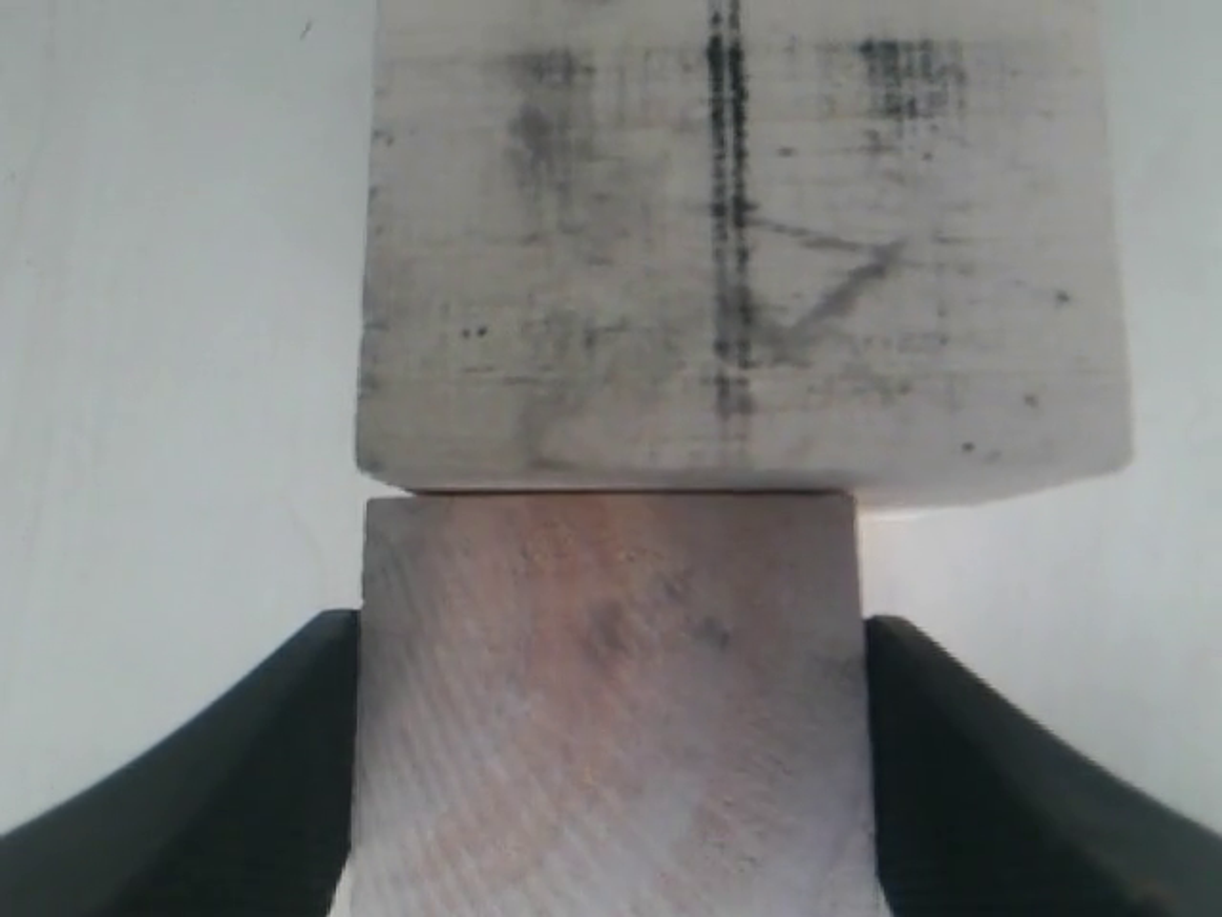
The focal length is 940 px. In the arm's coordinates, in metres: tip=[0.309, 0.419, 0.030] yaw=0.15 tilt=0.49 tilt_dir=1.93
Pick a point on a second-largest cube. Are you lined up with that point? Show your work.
Second-largest cube: pixel (611, 707)
Going straight down, the gripper lands at: (628, 632)
Gap right in the image ≈ 0.003 m
Gap up in the image ≈ 0.000 m
Image right, in the arm's axes = (cos(yaw), sin(yaw)) = (cos(0.15), sin(0.15)) = (0.989, 0.149)
Image up, in the arm's axes = (-sin(yaw), cos(yaw)) = (-0.149, 0.989)
Move = gap right × image right + gap up × image up = 0.003 × (0.989, 0.149) + 0.000 × (-0.149, 0.989) = (0.003, 0.000) m
Goal = tip + move = (0.309, 0.419) + (0.003, 0.000) = (0.312, 0.419) m
Length of the move = √(0.003² + 0.000²) = 0.003 m
Lined up (within 0.02 m)? 0.003 < 0.02, so yes
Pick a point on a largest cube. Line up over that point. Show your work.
Largest cube: pixel (736, 230)
Going straight down, the gripper lands at: (628, 632)
Gap right in the image ≈ 0.016 m
Gap up in the image ≈ 0.049 m
Image right, in the arm's axes = (cos(yaw), sin(yaw)) = (cos(0.15), sin(0.15)) = (0.989, 0.149)
Image up, in the arm's axes = (-sin(yaw), cos(yaw)) = (-0.149, 0.989)
Move = gap right × image right + gap up × image up = 0.016 × (0.989, 0.149) + 0.049 × (-0.149, 0.989) = (0.009, 0.051) m
Goal = tip + move = (0.309, 0.419) + (0.009, 0.051) = (0.318, 0.470) m
Length of the move = √(0.009² + 0.051²) = 0.052 m
Lined up to begin with (within 0.02 m)? 0.052 ≥ 0.02, so no
